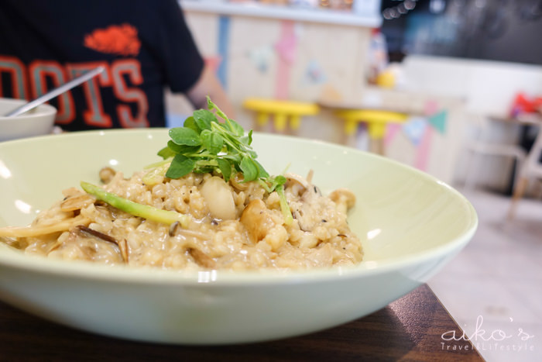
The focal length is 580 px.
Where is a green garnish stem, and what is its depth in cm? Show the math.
Pixel: (135, 207)
Edges: (81, 187), (187, 224)
Size in the image = sqrt((187 - 81)^2 + (224 - 187)^2) = 112 px
Actual size: about 5.5 cm
Distance = focal length * actual size / size in the image = 580 * 5.5 / 112 = 28.5 cm
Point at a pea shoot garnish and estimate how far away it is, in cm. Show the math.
Pixel: (217, 151)
Edges: (169, 129), (283, 184)
Size in the image = sqrt((283 - 169)^2 + (184 - 129)^2) = 127 px
Actual size: about 6.5 cm
Distance = focal length * actual size / size in the image = 580 * 6.5 / 127 = 29.7 cm
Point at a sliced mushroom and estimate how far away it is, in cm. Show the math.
Pixel: (97, 234)
Edges: (77, 226), (118, 243)
Size in the image = sqrt((118 - 77)^2 + (243 - 226)^2) = 44 px
Actual size: about 2.1 cm
Distance = focal length * actual size / size in the image = 580 * 2.1 / 44 = 27.7 cm
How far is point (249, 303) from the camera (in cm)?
20.2
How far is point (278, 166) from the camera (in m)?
0.397
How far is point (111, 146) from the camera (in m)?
0.376
